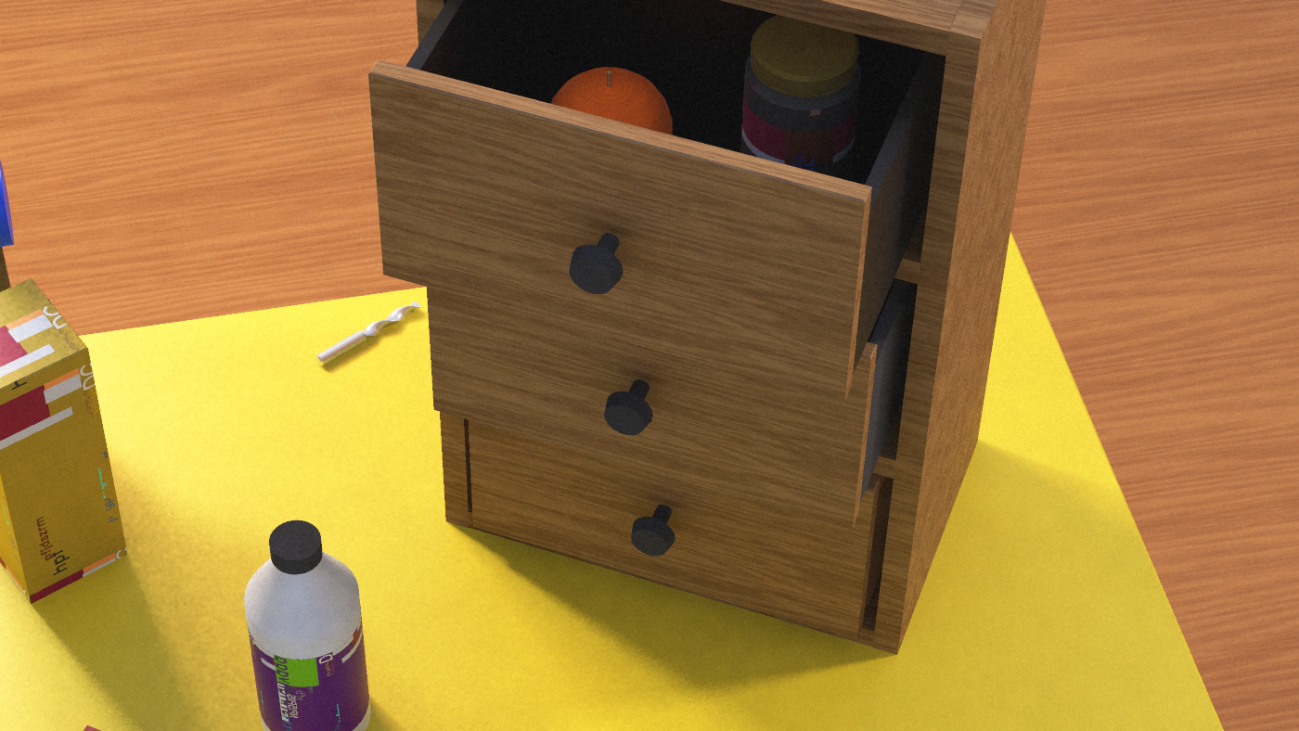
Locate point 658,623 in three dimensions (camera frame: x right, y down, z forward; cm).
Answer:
(0.6, 16.5, 180.4)

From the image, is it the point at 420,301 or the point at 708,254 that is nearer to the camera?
the point at 708,254

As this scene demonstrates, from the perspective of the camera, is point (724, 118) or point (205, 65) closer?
point (724, 118)

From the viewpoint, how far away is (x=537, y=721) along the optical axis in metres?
1.751

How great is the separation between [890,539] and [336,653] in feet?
1.118

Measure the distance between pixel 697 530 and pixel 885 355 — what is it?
0.230 m

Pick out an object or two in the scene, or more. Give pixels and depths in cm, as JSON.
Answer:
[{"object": "jar", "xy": [802, 96], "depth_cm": 149.6}]

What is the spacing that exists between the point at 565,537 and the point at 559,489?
47 millimetres

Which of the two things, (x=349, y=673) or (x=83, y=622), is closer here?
(x=349, y=673)

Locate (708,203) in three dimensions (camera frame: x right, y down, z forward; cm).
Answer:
(2.9, -8.0, 139.7)

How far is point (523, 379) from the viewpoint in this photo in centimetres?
162.9

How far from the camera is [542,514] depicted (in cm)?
179.7

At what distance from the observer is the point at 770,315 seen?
143.9 cm

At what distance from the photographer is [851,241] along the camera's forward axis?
4.531 ft

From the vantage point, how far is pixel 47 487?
174.5 centimetres

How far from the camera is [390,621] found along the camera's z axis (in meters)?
1.802

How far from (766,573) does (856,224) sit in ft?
1.433

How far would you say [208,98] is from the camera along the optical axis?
3.132m
